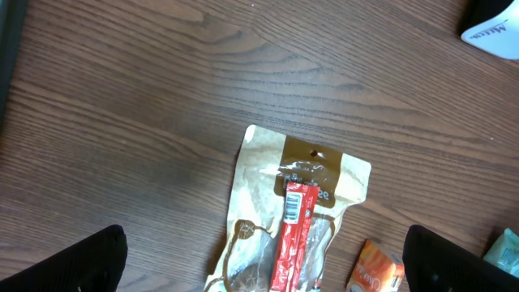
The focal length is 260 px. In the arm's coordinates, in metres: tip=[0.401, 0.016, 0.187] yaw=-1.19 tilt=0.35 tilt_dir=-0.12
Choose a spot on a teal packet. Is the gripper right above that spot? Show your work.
Teal packet: pixel (501, 255)
Spot straight below the gripper: (229, 151)
Offset right in the image ≈ 0.358 m
Offset up in the image ≈ -0.147 m
Image right, in the arm's axes = (cos(yaw), sin(yaw)) = (cos(-1.19), sin(-1.19)) = (0.372, -0.928)
Image up, in the arm's axes = (-sin(yaw), cos(yaw)) = (0.928, 0.372)
Move = offset right × image right + offset up × image up = 0.358 × (0.372, -0.928) + (-0.147) × (0.928, 0.372) = (-0.003, -0.387) m
Target = tip + move = (0.401, 0.016) + (-0.003, -0.387) = (0.398, -0.371) m
Distance to move = √((-0.003)² + (-0.387)²) = 0.387 m
Lined up (within 0.02 m)? 0.387 ≥ 0.02, so no
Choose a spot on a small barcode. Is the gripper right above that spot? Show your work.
Small barcode: pixel (293, 203)
Spot straight below the gripper: (229, 151)
Offset right in the image ≈ 0.061 m
Offset up in the image ≈ -0.048 m
Image right, in the arm's axes = (cos(yaw), sin(yaw)) = (cos(-1.19), sin(-1.19)) = (0.372, -0.928)
Image up, in the arm's axes = (-sin(yaw), cos(yaw)) = (0.928, 0.372)
Move = offset right × image right + offset up × image up = 0.061 × (0.372, -0.928) + (-0.048) × (0.928, 0.372) = (-0.022, -0.074) m
Target = tip + move = (0.401, 0.016) + (-0.022, -0.074) = (0.379, -0.058) m
Distance to move = √((-0.022)² + (-0.074)²) = 0.077 m
Lined up (within 0.02 m)? 0.077 ≥ 0.02, so no
